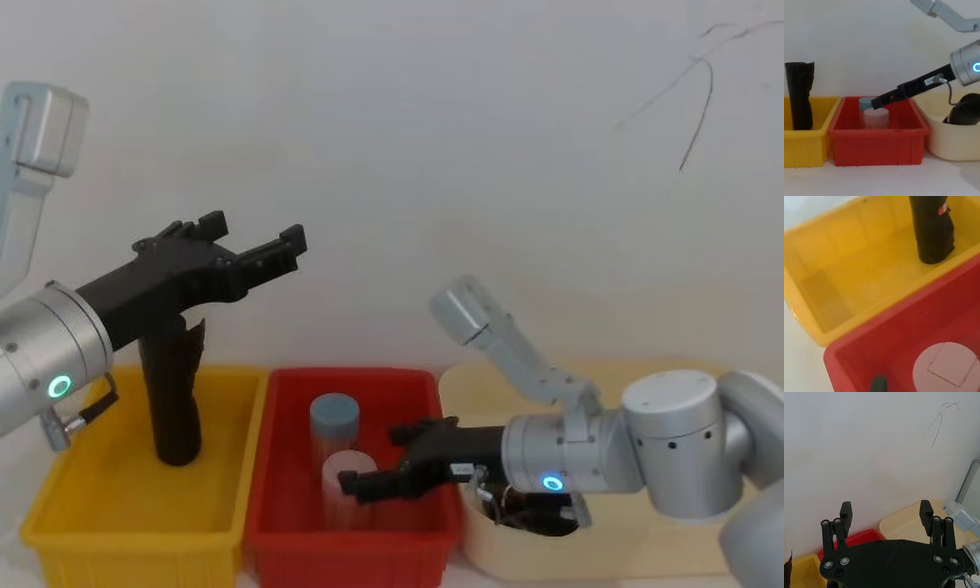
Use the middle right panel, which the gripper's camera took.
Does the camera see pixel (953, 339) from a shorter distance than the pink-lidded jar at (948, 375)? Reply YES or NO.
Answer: NO
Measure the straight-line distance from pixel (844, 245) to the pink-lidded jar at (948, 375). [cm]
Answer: My estimate is 26.4 cm.
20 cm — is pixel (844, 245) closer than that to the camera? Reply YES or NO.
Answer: NO
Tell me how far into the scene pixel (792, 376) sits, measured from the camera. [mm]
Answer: It's roughly 319 mm from the lens.
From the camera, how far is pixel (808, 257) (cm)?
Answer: Somewhere near 39.2 cm.
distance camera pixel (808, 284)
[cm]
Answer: It's roughly 39.8 cm from the lens.
